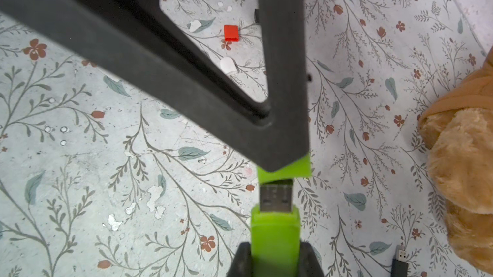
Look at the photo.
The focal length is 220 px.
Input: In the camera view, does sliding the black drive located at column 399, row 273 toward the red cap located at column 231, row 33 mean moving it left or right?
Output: left
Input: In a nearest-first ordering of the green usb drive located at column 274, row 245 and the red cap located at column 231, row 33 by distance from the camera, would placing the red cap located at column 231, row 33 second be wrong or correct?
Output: correct
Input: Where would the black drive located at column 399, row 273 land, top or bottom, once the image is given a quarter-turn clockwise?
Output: bottom
